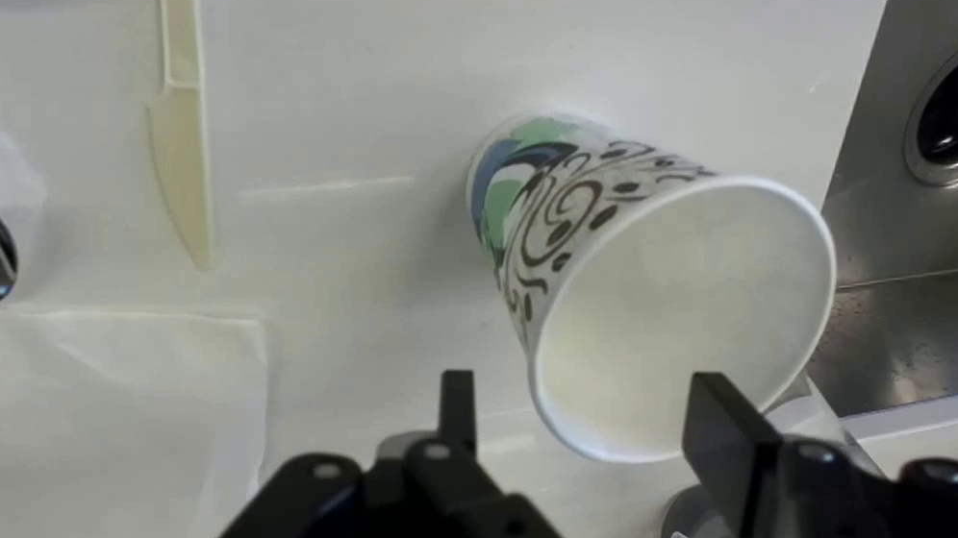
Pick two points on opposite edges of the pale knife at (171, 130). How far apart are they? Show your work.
Real size ≈ 1.8 cm
Edge pixels: (148, 132), (205, 129)
Apparent size = sqrt((205 - 148)^2 + (132 - 129)^2) = 57 px
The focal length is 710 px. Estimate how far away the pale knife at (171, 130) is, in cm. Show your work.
Distance = focal length * real size / apparent size = 710 * 1.8 / 57 = 22.4 cm
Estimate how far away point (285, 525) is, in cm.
10.2
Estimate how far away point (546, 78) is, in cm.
25.7
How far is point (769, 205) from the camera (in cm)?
17.7
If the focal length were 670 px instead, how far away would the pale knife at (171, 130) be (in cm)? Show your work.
Distance = focal length * real size / apparent size = 670 * 1.8 / 57 = 21.2 cm
